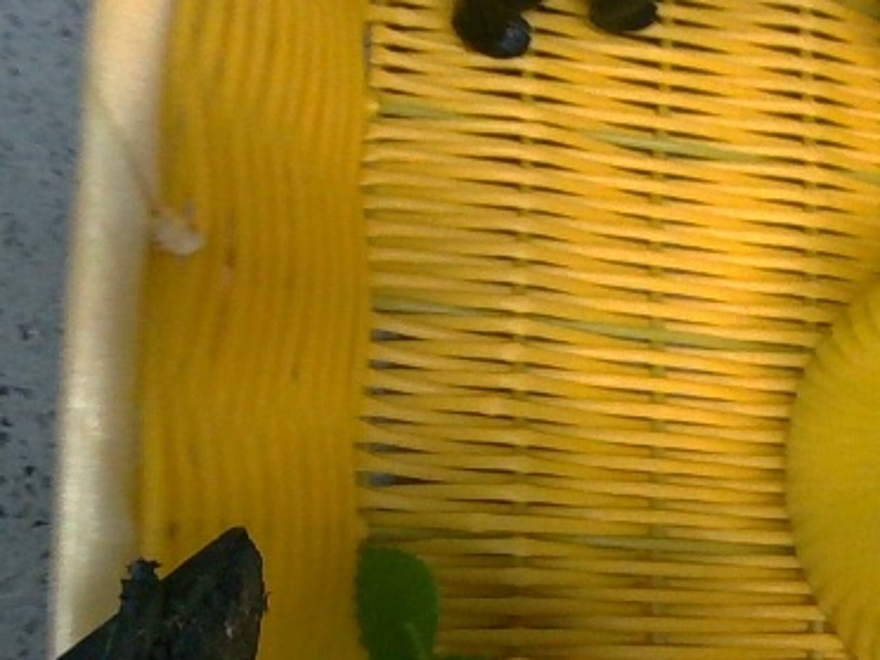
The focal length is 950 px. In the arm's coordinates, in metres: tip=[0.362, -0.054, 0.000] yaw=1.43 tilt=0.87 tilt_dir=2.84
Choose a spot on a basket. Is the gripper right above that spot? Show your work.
Basket: at (419, 294)
Where the gripper would land: (510, 629)
Gap right in the picture ≈ -0.024 m
Gap up in the picture ≈ 0.066 m
Picture right, in the arm's axes = (cos(yaw), sin(yaw)) = (cos(1.43), sin(1.43)) = (0.140, 0.990)
Picture up, in the arm's axes = (-sin(yaw), cos(yaw)) = (-0.990, 0.140)
Move = gap right × picture right + gap up × picture up = -0.024 × (0.140, 0.990) + 0.066 × (-0.990, 0.140) = (-0.069, -0.015) m
Goal = tip + move = (0.362, -0.054) + (-0.069, -0.015) = (0.293, -0.069) m
Distance to move = √((-0.069)² + (-0.015)²) = 0.071 m
Lined up (within 0.02 m)? 0.071 ≥ 0.02, so no
